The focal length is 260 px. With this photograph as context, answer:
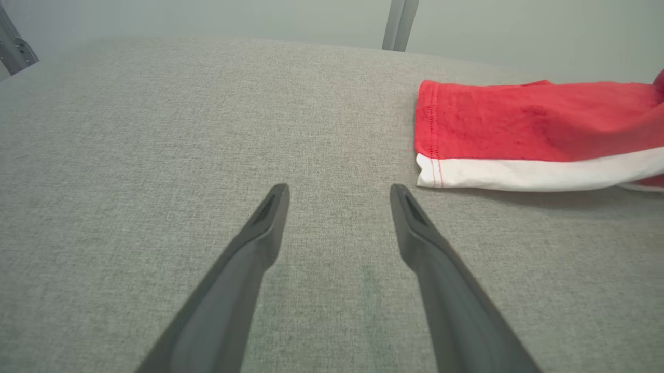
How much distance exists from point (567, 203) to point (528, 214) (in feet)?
0.131

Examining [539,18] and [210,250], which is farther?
[539,18]

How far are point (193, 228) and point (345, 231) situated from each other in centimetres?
8.3

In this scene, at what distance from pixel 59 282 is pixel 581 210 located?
12.25 inches

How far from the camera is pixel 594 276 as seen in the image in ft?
0.464

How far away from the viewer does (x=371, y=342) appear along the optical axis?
4.46 inches

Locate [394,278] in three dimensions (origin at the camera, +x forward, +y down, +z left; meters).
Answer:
(0.132, 0.051, -0.032)

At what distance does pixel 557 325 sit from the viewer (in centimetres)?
12.4

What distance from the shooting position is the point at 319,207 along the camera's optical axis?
153 mm

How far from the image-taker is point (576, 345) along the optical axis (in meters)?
0.119

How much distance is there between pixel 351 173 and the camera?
173 mm

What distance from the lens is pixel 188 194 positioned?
14.9 cm

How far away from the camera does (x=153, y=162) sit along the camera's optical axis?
162 millimetres

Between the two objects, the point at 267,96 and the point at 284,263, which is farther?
the point at 267,96

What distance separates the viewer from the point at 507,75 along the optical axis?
0.320 m

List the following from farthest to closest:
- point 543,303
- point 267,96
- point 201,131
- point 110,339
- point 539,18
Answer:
1. point 539,18
2. point 267,96
3. point 201,131
4. point 543,303
5. point 110,339

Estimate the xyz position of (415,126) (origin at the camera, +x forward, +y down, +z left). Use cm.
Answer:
(21.6, -4.5, -7.0)

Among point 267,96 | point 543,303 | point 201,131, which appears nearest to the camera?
point 543,303

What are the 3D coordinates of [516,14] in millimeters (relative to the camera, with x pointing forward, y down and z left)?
(604, -409, -451)

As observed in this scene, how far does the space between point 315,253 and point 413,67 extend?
263 millimetres

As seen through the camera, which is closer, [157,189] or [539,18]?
[157,189]

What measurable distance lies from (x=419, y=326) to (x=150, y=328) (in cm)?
12.2

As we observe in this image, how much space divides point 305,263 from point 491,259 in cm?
10.4
